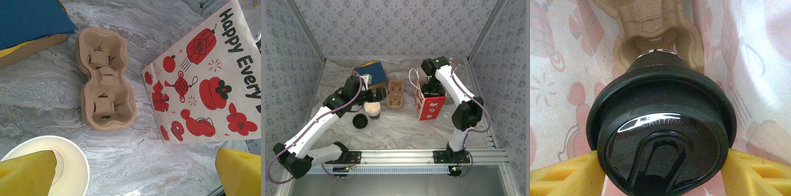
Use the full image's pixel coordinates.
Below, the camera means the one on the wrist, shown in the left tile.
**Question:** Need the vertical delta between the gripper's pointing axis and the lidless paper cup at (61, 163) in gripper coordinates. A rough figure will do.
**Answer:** 13 centimeters down

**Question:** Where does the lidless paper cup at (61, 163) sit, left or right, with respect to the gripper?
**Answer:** Left

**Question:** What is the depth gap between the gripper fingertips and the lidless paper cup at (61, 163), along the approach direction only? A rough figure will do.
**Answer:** 12 centimeters

